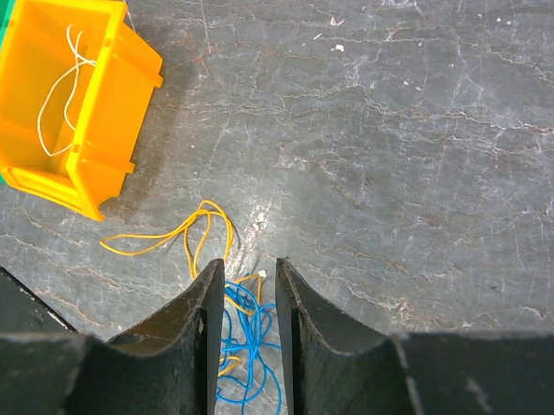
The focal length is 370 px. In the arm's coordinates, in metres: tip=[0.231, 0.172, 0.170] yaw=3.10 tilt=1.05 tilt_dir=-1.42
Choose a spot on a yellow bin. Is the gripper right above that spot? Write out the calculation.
Yellow bin: at (80, 177)
Spot straight below the gripper: (312, 271)
Gap right in the picture ≈ -0.172 m
Gap up in the picture ≈ 0.077 m
Picture right, in the arm's axes = (cos(yaw), sin(yaw)) = (cos(3.10), sin(3.10)) = (-0.999, 0.042)
Picture up, in the arm's axes = (-sin(yaw), cos(yaw)) = (-0.042, -0.999)
Move = gap right × picture right + gap up × picture up = -0.172 × (-0.999, 0.042) + 0.077 × (-0.042, -0.999) = (0.169, -0.084) m
Goal = tip + move = (0.231, 0.172) + (0.169, -0.084) = (0.400, 0.088) m
Length of the move = √(0.169² + (-0.084)²) = 0.189 m
Lined up (within 0.02 m)? 0.189 ≥ 0.02, so no
